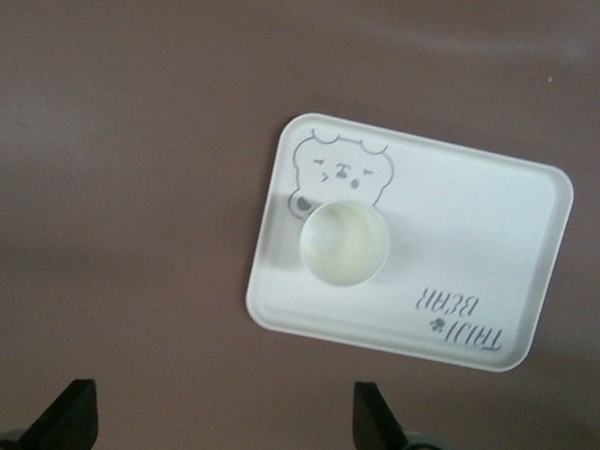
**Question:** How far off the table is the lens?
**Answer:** 44cm.

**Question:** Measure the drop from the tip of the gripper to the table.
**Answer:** 29cm.

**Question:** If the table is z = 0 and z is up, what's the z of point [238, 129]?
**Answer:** 0cm.

